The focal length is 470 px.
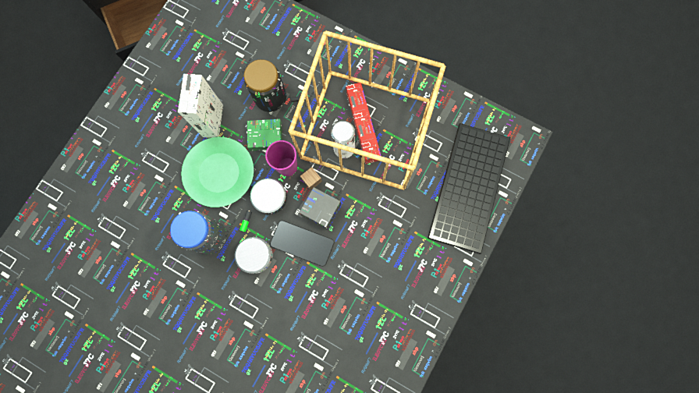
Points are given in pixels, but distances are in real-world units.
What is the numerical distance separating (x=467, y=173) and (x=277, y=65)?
0.561m

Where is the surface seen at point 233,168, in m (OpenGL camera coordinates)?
(-0.288, 0.071, -1.177)

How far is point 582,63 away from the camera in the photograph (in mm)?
2041

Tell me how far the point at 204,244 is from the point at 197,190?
19.9 centimetres

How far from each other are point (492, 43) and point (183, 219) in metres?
1.611

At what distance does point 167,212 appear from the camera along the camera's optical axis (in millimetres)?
1161

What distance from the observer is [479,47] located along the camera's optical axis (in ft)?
6.764

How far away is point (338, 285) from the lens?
3.680 feet

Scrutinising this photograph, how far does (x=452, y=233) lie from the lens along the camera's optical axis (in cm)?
112.8

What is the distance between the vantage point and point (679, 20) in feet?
6.802

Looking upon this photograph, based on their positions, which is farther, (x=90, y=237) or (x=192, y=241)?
(x=90, y=237)

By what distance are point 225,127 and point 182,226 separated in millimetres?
315

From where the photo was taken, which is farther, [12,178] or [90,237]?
[12,178]

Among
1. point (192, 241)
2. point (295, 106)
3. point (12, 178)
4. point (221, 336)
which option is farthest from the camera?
point (12, 178)

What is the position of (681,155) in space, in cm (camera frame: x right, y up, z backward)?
(137.2, 16.9, -195.6)

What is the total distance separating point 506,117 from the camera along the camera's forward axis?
47.12 inches

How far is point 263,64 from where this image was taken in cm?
109.2
